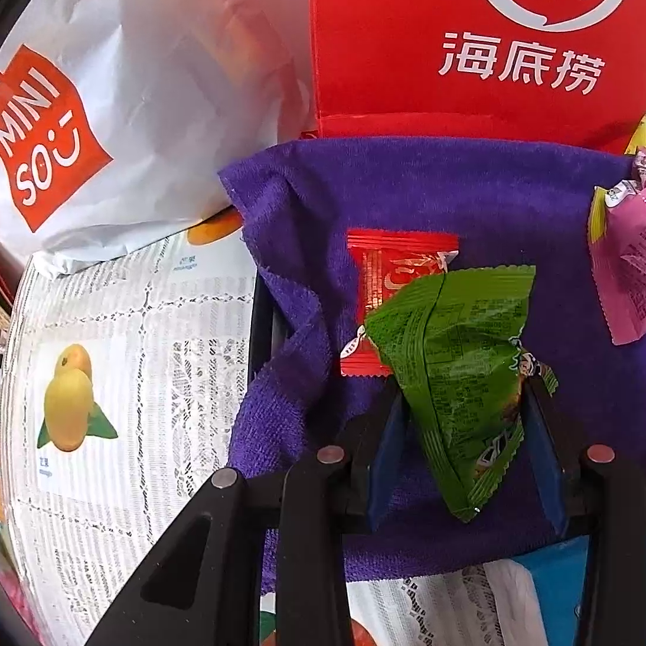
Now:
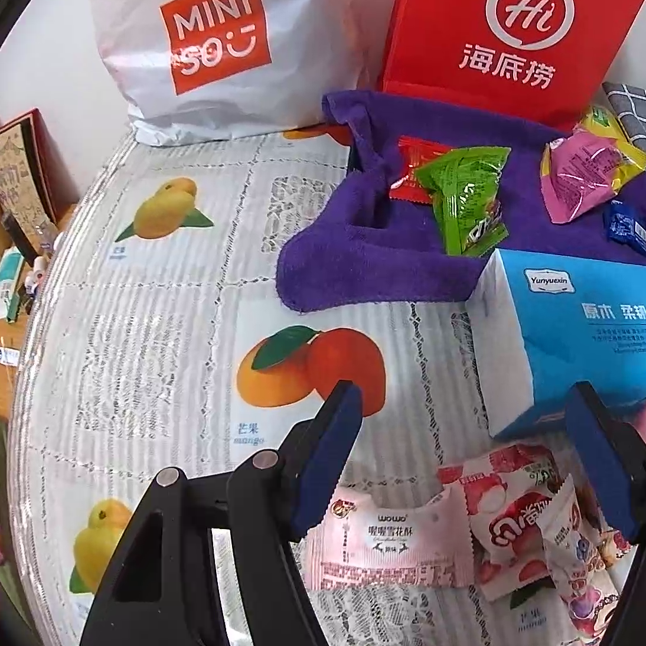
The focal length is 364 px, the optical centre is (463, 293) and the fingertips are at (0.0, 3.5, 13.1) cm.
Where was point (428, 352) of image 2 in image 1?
[435, 629]
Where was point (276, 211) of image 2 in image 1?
[181, 415]
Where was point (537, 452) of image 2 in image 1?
out of view
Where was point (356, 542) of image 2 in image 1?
out of view
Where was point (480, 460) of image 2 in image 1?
out of view
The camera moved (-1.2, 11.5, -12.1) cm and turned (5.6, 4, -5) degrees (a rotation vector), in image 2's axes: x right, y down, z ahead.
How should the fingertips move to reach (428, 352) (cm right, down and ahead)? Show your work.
In image 1: (435, 629)
Lens distortion: too large to triangulate
Depth ~ 21.0 cm
Right of the camera = (x - centre x) * depth / focal length = (428 - 463) * 21.0 / 364 = -2.0 cm
Down from the camera = (y - centre y) * depth / focal length = (352 - 293) * 21.0 / 364 = 3.4 cm
Offset = (right, down, depth) - fingertips = (-2.0, 3.4, 21.0) - (0.0, 3.5, 13.1) = (-2.0, -0.1, 7.9) cm
Is that point where the fingertips would close? no
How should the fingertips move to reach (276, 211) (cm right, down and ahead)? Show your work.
In image 1: (181, 415)
Lens distortion: too large to triangulate
Depth ~ 23.2 cm
Right of the camera ~ -13.5 cm
Down from the camera ~ -5.9 cm
Offset = (right, down, depth) - fingertips = (-13.5, -5.9, 23.2) - (0.0, 3.5, 13.1) = (-13.5, -9.4, 10.1) cm
Is that point where the fingertips would close? no
